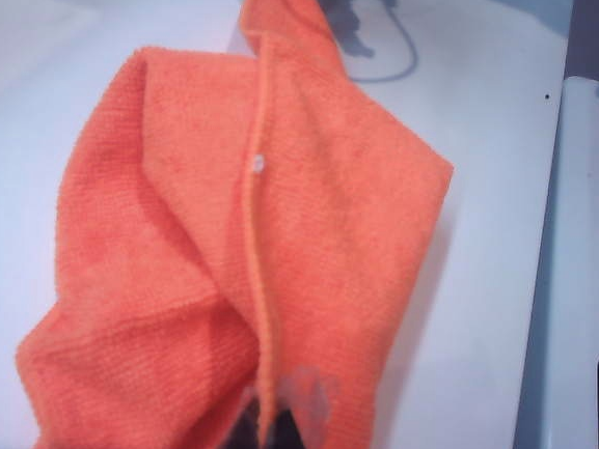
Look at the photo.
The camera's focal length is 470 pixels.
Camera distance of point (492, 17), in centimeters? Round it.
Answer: Maybe 38 centimeters.
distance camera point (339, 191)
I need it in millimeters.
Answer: It's about 156 millimeters away.
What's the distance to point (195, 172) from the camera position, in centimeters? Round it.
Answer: Its depth is about 14 centimeters.
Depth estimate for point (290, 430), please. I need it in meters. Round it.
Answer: About 0.08 meters.
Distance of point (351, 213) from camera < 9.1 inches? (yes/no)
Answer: Yes.
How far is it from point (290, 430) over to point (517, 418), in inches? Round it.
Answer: ~6 inches
